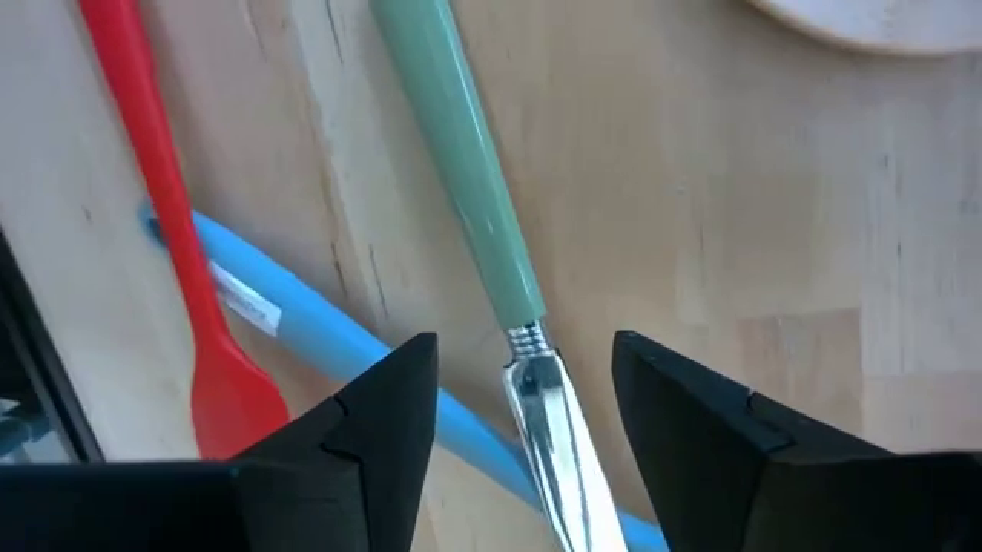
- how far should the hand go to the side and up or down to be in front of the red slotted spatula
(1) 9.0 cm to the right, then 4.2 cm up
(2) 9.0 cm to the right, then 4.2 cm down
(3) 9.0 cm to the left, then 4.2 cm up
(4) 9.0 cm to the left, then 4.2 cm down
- (4)
